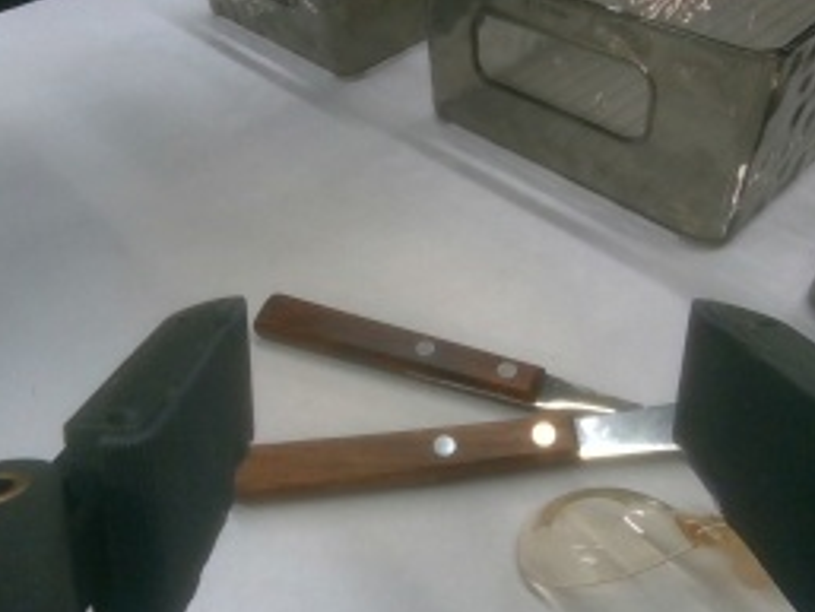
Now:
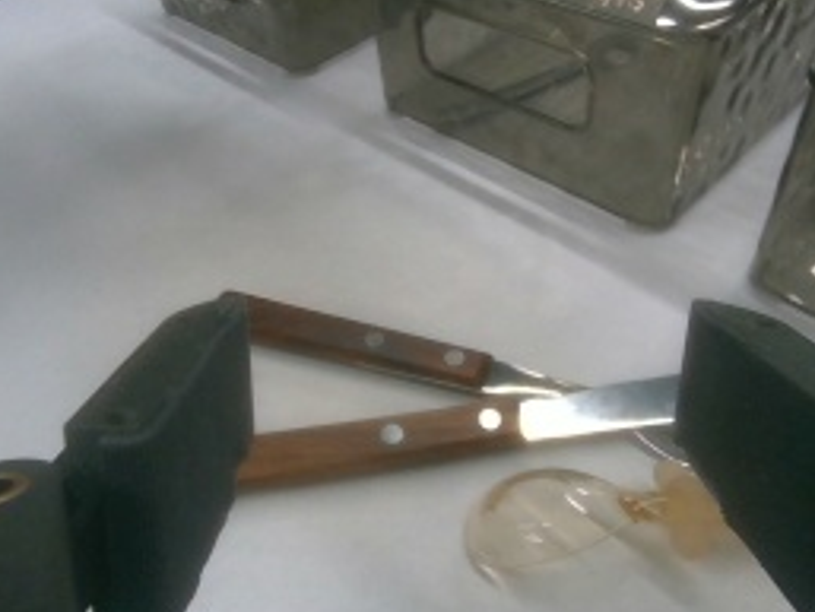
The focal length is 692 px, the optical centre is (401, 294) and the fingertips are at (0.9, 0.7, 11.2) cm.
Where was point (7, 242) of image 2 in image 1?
[53, 237]
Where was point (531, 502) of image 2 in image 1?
[586, 521]
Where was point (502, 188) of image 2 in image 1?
[552, 199]
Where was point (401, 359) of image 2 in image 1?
[452, 370]
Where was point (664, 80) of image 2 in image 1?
[728, 95]
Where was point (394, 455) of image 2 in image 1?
[447, 467]
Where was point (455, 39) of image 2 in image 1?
[507, 47]
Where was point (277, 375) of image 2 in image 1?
[327, 382]
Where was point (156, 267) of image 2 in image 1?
[201, 268]
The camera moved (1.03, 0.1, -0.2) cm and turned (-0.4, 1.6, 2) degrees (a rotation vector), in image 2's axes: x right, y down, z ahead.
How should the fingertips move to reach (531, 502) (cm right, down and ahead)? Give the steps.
Same point in image 1: (586, 521)
Lens distortion: small
Without the rotation = (586, 521) rotated by (0.4, -1.6, -2) degrees = (573, 508)
Shift in x = 573 - 531 = 42 px
Pixels from centre = 573 - 401 = 172 px
Depth = (focal length * move right - pixels from centre * move ahead) / shift = (692 * 1.03 - 172 * (-0.2)) / 42 = (712.76 - (-34.4)) / 42 = 747.16 / 42 = 17.8 cm
Right of the camera = (x - centre x) * depth / focal length = (531 - 401) * 17.8 / 692 = 3.3 cm
Down from the camera = (y - centre y) * depth / focal length = (502 - 294) * 17.8 / 692 = 5.4 cm
From the fingertips = (right, down, depth) - fingertips = (3.3, 5.4, 17.8) - (0.9, 0.7, 11.2) = (2.4, 4.7, 6.6) cm
Would the fingertips close on that exact spot? no
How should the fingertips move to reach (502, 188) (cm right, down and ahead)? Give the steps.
Same point in image 1: (552, 199)
Lens distortion: small
Without the rotation = (552, 199) rotated by (0.4, -1.6, -2) degrees = (529, 190)
Shift in x = 529 - 502 = 27 px
Pixels from centre = 529 - 401 = 128 px
Depth = (focal length * move right - pixels from centre * move ahead) / shift = (692 * 1.03 - 128 * (-0.2)) / 27 = (712.76 - (-25.6)) / 27 = 738.36 / 27 = 27.3 cm
Right of the camera = (x - centre x) * depth / focal length = (502 - 401) * 27.3 / 692 = 4.0 cm
Down from the camera = (y - centre y) * depth / focal length = (188 - 294) * 27.3 / 692 = -4.2 cm
From the fingertips = (right, down, depth) - fingertips = (4.0, -4.2, 27.3) - (0.9, 0.7, 11.2) = (3.1, -4.9, 16.1) cm
Would the fingertips close on that exact spot? no
